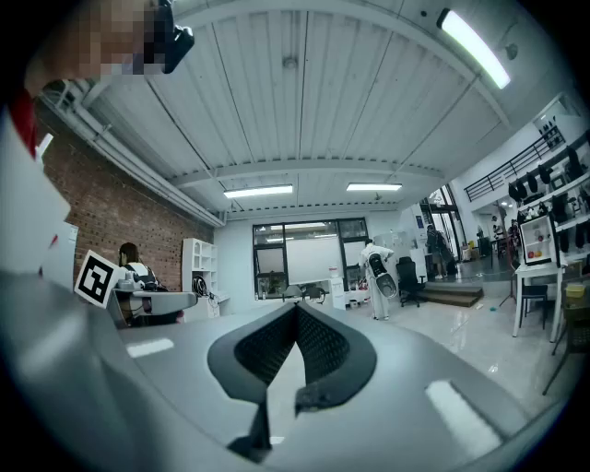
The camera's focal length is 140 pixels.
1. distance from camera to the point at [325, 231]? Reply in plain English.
The scene depth at the point at [325, 231] is 4.00m.
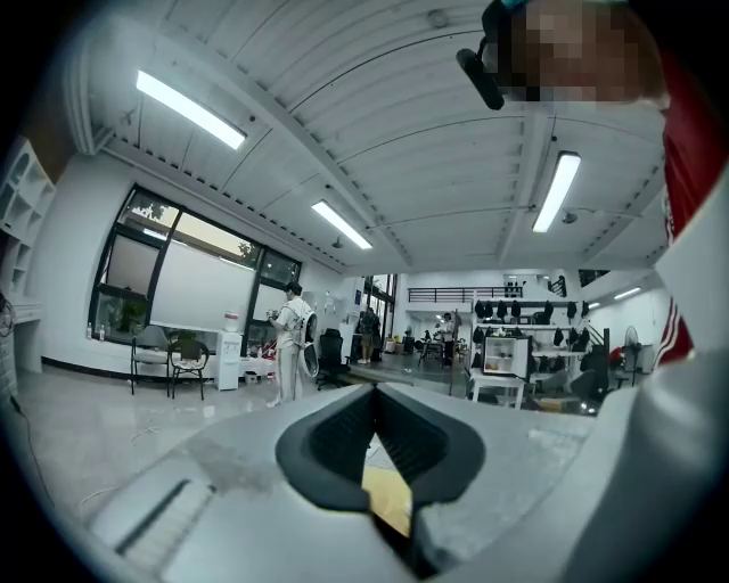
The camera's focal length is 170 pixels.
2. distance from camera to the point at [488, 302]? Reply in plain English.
The scene depth at the point at [488, 302] is 2.29m.
